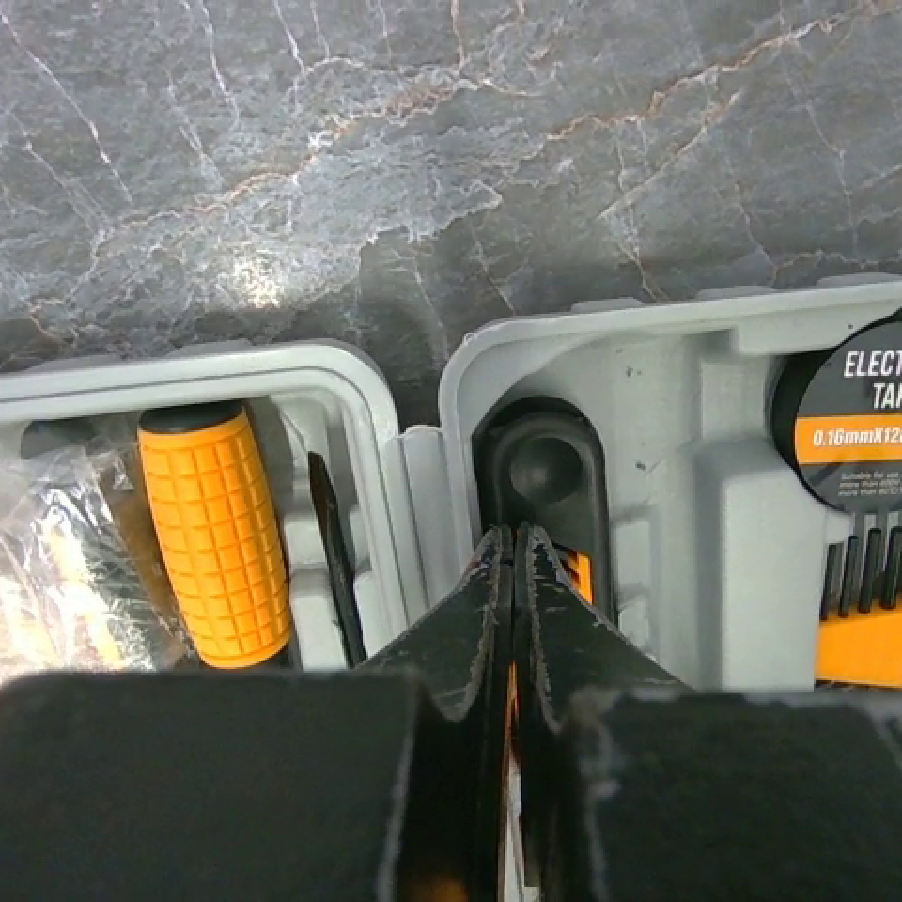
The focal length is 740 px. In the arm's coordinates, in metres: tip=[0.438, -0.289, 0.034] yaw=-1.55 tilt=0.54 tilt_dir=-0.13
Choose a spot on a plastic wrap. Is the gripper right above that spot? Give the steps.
Plastic wrap: pixel (34, 534)
Spot straight below the gripper: (506, 505)
Error right in the image ≈ -0.091 m
Error up in the image ≈ 0.008 m, after correcting for the viewing angle (in raw pixels, the point is below the landing spot)
Image right, in the arm's axes = (cos(yaw), sin(yaw)) = (cos(-1.55), sin(-1.55)) = (0.021, -1.000)
Image up, in the arm's axes = (-sin(yaw), cos(yaw)) = (1.000, 0.021)
Move = error right × image right + error up × image up = -0.091 × (0.021, -1.000) + 0.008 × (1.000, 0.021) = (0.006, 0.091) m
Target = tip + move = (0.438, -0.289) + (0.006, 0.091) = (0.444, -0.198) m
Distance to move = √(0.006² + 0.091²) = 0.091 m
Lined up (within 0.02 m)? 0.091 ≥ 0.02, so no
